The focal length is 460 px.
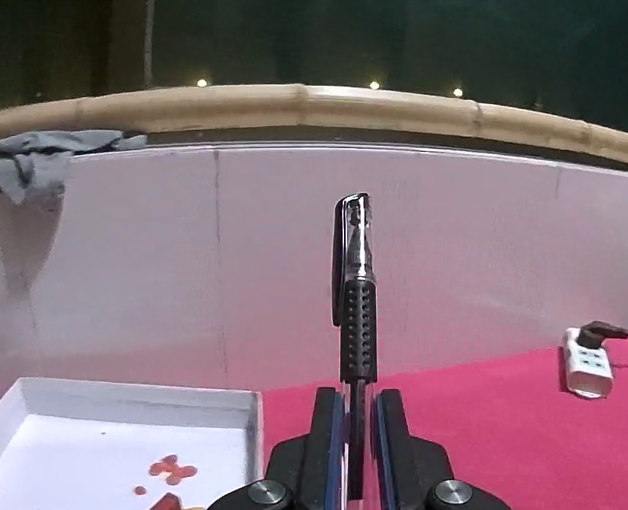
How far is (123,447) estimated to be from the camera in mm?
362

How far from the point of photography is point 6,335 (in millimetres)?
385

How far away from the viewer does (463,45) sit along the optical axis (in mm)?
654

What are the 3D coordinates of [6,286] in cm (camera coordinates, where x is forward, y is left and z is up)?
(37.5, 29.7, -2.3)

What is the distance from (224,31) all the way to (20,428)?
52.6cm

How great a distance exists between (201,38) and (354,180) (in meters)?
0.313

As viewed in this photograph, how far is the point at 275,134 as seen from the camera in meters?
0.442

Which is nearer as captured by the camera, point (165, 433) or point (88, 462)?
point (88, 462)

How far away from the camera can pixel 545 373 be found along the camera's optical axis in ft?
1.608

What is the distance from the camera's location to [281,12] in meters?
0.575

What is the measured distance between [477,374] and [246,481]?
294 mm

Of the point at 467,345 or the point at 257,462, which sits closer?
the point at 257,462

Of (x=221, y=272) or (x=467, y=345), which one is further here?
(x=467, y=345)

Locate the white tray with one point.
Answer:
(239,404)

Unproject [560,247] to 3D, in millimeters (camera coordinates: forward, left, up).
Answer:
(519, -305, 14)

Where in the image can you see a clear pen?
(358, 404)

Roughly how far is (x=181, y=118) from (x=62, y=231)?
0.151m

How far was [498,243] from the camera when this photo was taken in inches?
19.45

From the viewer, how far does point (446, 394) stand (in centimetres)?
45.9
